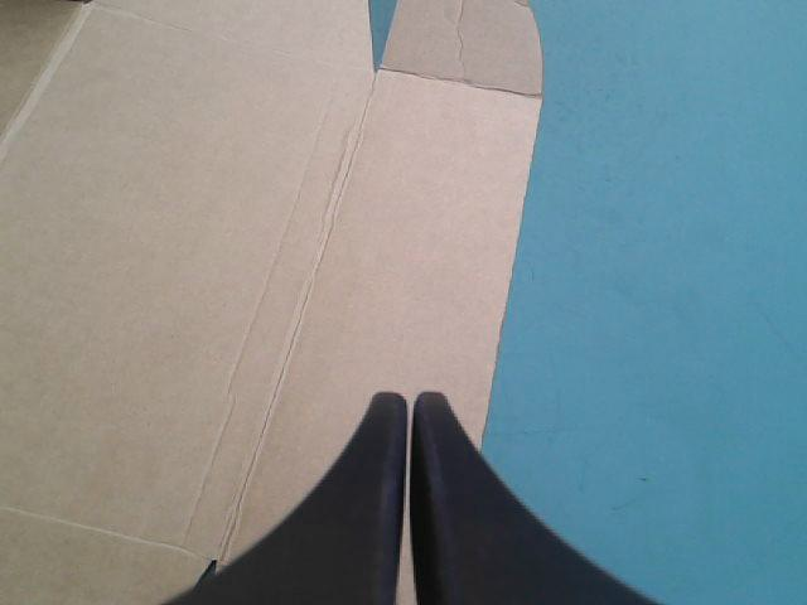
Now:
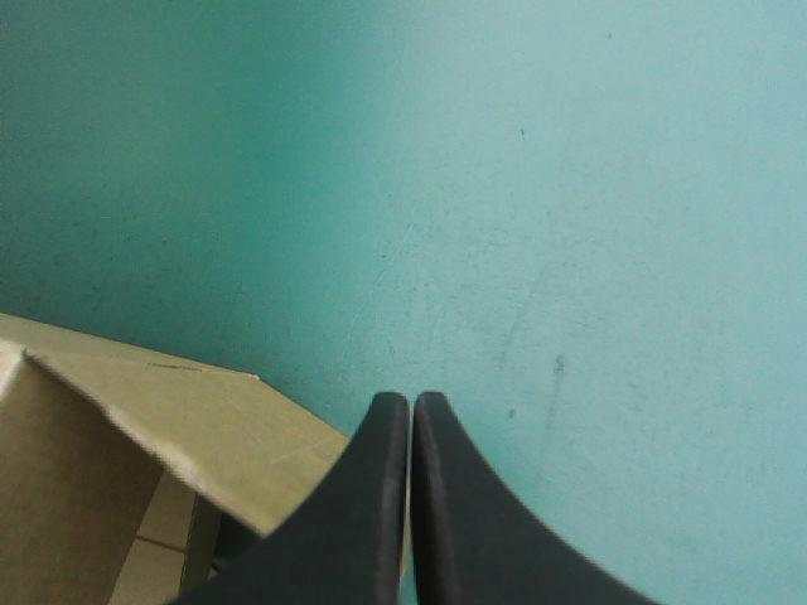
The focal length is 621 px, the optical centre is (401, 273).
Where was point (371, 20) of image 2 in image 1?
out of view
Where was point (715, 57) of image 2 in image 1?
out of view
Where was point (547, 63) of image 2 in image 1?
out of view
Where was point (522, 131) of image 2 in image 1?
out of view
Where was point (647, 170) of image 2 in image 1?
out of view
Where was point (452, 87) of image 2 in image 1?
out of view
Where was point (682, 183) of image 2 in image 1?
out of view
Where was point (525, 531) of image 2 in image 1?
on the gripper
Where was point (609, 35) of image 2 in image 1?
out of view
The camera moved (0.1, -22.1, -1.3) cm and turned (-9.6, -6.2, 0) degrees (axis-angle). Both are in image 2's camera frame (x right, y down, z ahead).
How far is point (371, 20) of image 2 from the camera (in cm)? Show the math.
In image 1: out of view, so can't triangulate
Depth by eye ≈ 42.0 cm
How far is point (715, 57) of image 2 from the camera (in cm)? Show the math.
In image 1: out of view, so can't triangulate
Depth by eye ≈ 39.3 cm
